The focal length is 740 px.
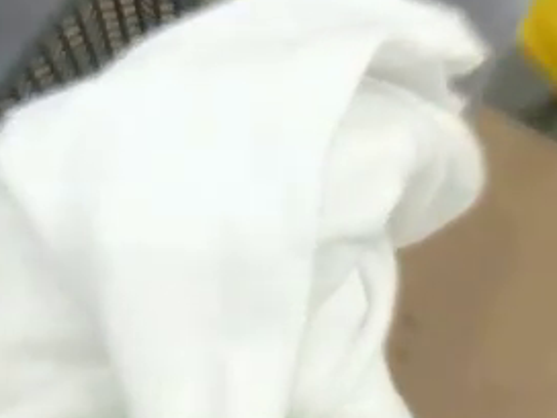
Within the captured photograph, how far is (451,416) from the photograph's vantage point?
19.98 inches

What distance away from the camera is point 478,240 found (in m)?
0.549

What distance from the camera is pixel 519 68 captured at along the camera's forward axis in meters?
0.780

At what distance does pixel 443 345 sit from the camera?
0.523m

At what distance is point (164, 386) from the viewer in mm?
110

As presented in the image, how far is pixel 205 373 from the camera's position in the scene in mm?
110

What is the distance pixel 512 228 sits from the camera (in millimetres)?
554

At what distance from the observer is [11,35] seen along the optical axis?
156.7cm

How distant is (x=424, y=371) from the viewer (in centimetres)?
51.6
